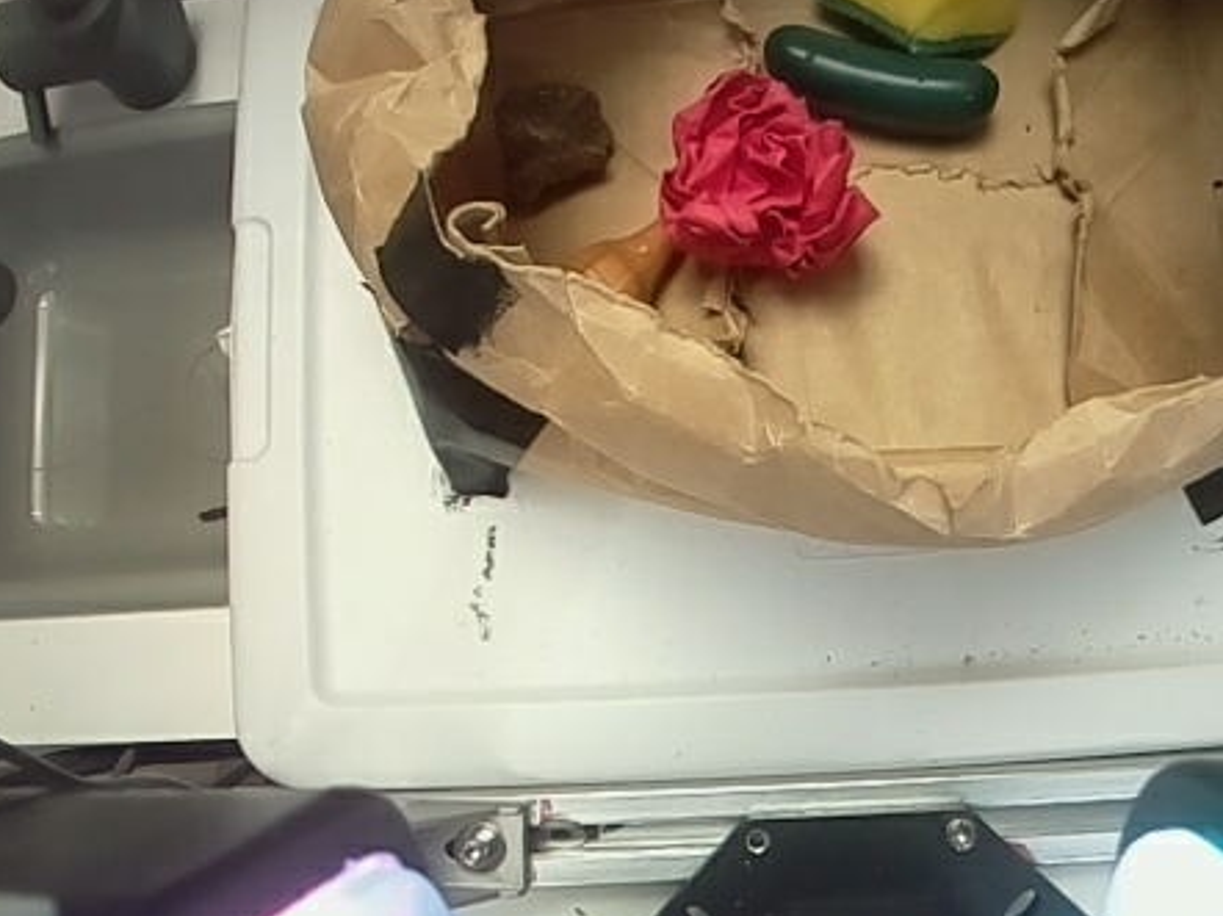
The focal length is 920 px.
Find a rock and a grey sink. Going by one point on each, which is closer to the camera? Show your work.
Rock: at (554, 139), depth ≈ 27.6 cm
Grey sink: at (51, 388), depth ≈ 38.8 cm
Comparison: 27.6 < 38.8
Closer: rock
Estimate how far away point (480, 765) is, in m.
0.287
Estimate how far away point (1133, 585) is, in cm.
28.5
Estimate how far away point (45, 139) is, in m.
0.329
